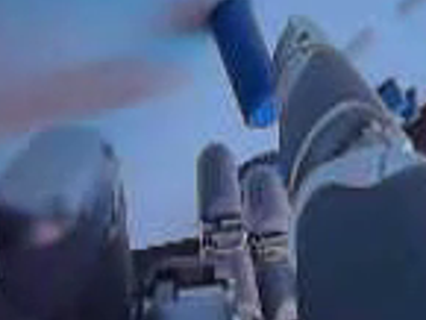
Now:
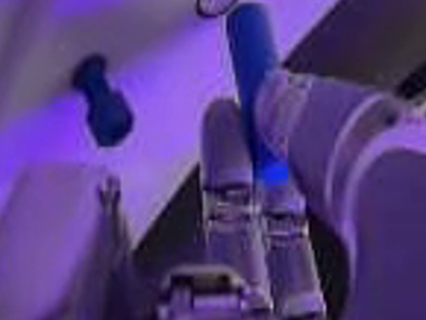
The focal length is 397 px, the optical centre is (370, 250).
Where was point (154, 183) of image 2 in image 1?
out of view
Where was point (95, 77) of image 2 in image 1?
out of view
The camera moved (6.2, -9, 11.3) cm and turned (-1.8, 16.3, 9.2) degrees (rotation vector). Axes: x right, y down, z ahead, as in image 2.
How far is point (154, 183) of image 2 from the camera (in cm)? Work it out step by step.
Same point in image 1: out of view, so can't triangulate
Depth by eye ≈ 20.4 cm
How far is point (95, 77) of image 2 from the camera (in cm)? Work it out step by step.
Same point in image 1: out of view, so can't triangulate
Depth by eye ≈ 9.5 cm
